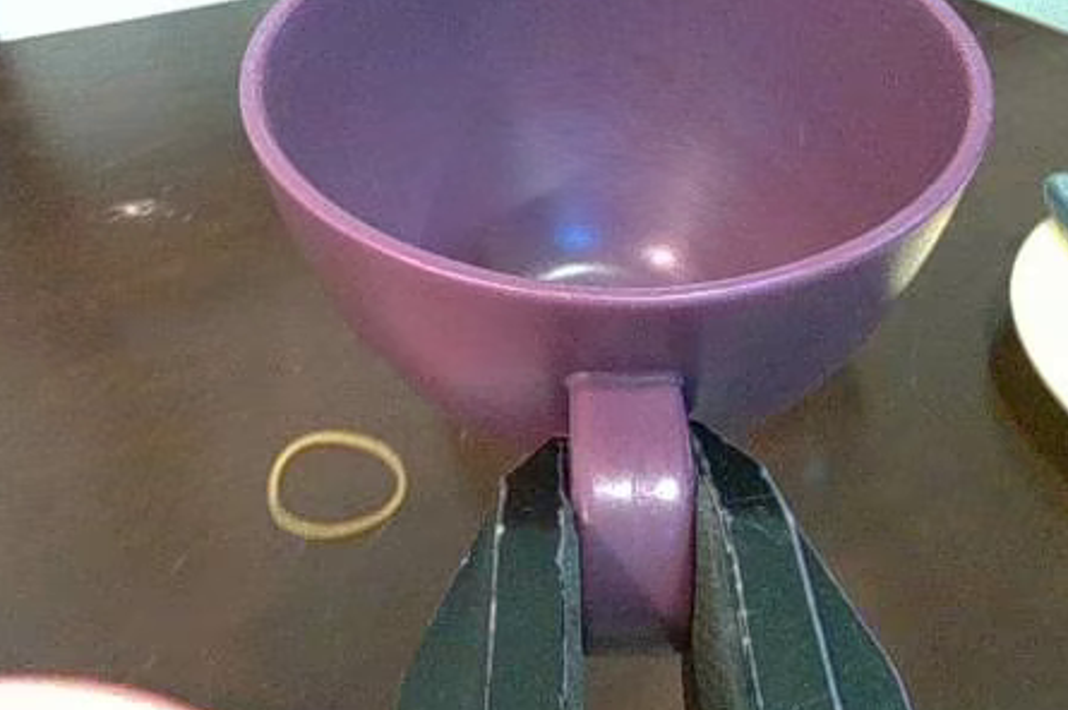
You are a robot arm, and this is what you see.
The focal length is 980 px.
- Longest side of the handle at (627, 428) — how long in millimeters?
- 27 mm
- Can you see whether the purple cup or the handle at (627, 428) is farther from the camera?
[1] the purple cup
[2] the handle
- 1
- how wide the handle at (627, 428) is in millimeters?
- 11 mm
